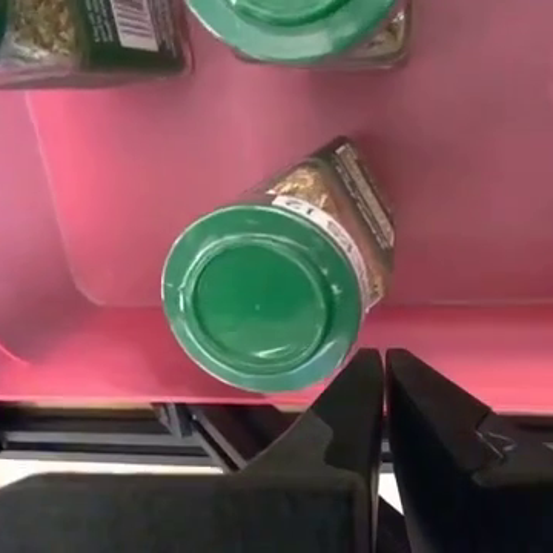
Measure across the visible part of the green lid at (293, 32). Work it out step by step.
Actual span ≈ 3.0 cm
Edge pixels: (211, 32), (375, 32)
Span in pixels = 375 − 211 = 164 px
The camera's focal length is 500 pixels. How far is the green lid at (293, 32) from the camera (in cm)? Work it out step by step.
Distance = focal length × actual span / span in pixels = 500 × 3.0 / 164 = 9.1 cm
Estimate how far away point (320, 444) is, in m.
0.06
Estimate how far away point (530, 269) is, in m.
0.21
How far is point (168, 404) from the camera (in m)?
0.19
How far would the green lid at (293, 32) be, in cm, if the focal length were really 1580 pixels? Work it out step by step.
Distance = focal length × actual span / span in pixels = 1580 × 3.0 / 164 = 28.9 cm
